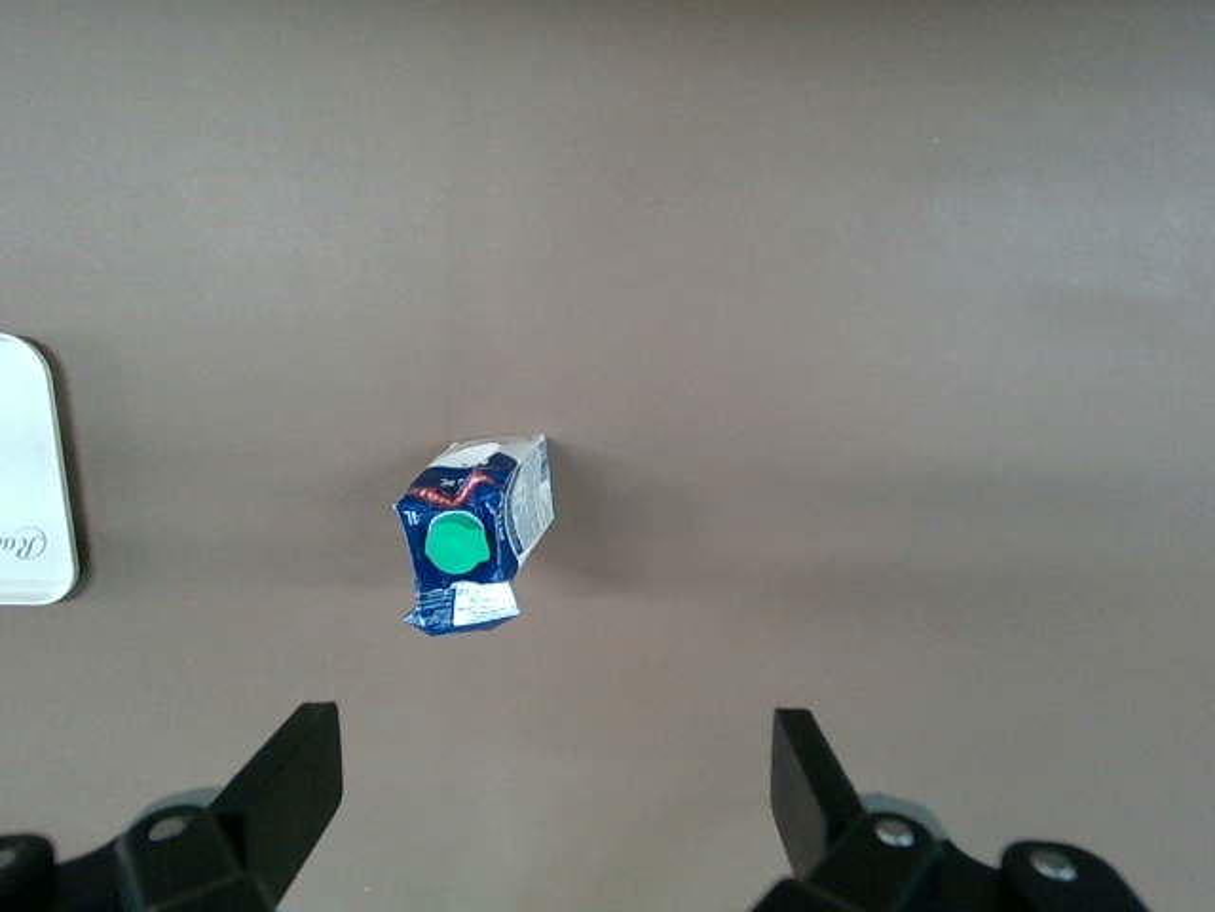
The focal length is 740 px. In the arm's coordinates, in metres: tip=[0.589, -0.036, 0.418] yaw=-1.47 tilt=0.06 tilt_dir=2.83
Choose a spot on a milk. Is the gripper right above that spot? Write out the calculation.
Milk: pixel (469, 534)
Spot straight below the gripper: (605, 446)
Gap right in the image ≈ -0.068 m
Gap up in the image ≈ -0.017 m
Image right, in the arm's axes = (cos(yaw), sin(yaw)) = (cos(-1.47), sin(-1.47)) = (0.101, -0.995)
Image up, in the arm's axes = (-sin(yaw), cos(yaw)) = (0.995, 0.101)
Move = gap right × image right + gap up × image up = -0.068 × (0.101, -0.995) + (-0.017) × (0.995, 0.101) = (-0.024, 0.066) m
Goal = tip + move = (0.589, -0.036) + (-0.024, 0.066) = (0.565, 0.030) m
Length of the move = √((-0.024)² + 0.066²) = 0.070 m
Lined up (within 0.02 m)? 0.070 ≥ 0.02, so no
